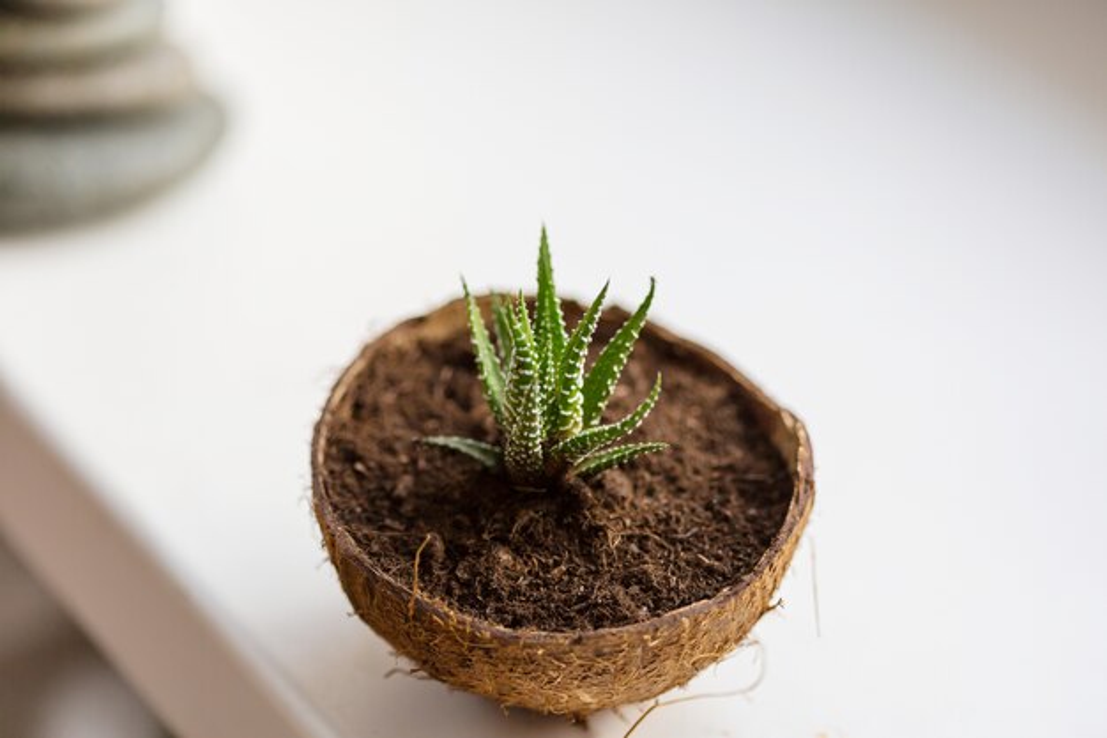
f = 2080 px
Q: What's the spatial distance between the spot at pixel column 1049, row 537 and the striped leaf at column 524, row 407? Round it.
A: ~16 cm
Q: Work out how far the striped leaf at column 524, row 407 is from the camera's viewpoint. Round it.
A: ~48 cm
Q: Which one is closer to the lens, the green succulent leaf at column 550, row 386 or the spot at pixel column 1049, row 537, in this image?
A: The green succulent leaf at column 550, row 386
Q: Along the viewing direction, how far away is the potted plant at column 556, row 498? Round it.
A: ~50 cm
